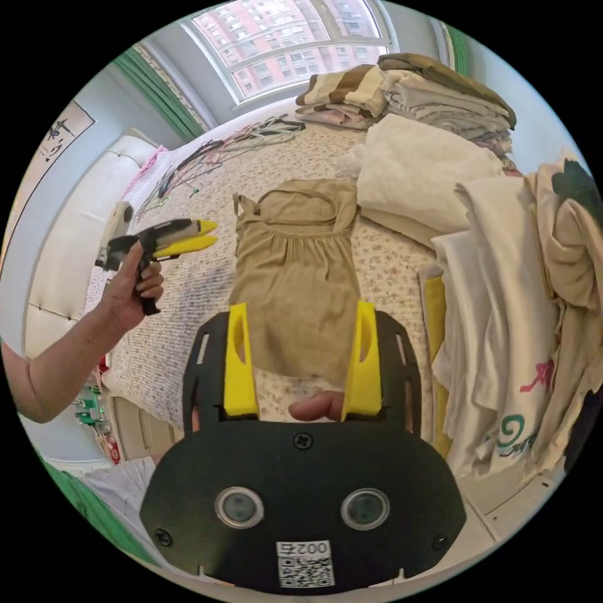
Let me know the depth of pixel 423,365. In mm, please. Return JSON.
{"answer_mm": 222}
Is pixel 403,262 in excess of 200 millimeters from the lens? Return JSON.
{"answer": true}
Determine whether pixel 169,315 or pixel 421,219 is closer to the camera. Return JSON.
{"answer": "pixel 421,219"}
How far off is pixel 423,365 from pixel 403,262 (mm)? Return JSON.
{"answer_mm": 171}
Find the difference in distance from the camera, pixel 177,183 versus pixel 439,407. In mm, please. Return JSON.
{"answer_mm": 508}
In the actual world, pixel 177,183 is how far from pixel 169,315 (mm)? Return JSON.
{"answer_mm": 833}
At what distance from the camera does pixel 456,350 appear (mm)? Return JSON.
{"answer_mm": 153}
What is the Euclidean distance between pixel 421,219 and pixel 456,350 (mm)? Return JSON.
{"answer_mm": 191}
